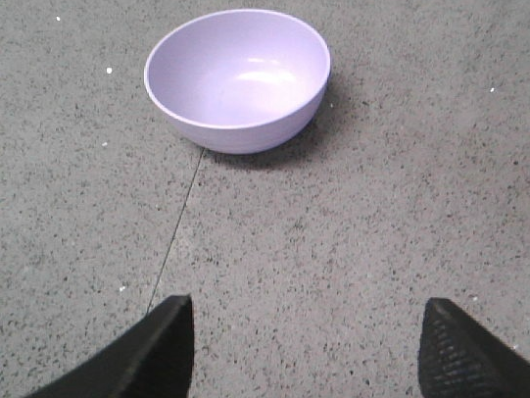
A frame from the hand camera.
> Is the bowl near (238, 76) less than 0.6 m from where the fingers end?
1. Yes
2. No
1
